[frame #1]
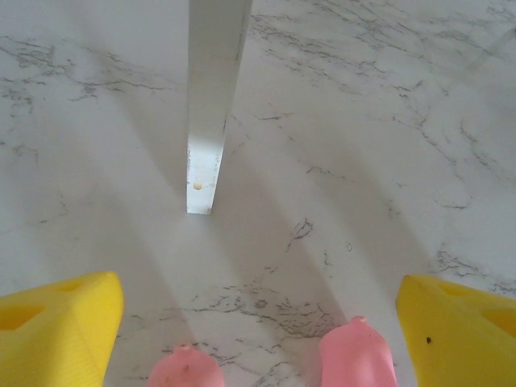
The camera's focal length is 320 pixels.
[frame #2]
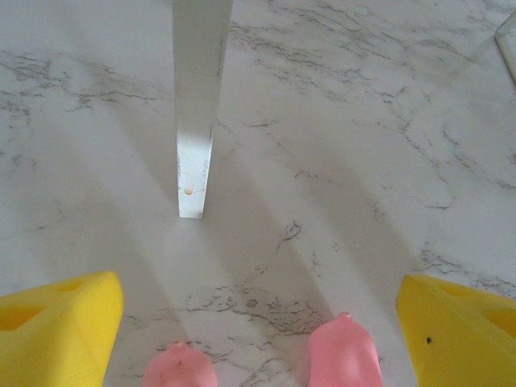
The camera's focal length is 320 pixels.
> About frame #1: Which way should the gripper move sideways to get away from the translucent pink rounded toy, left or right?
Left
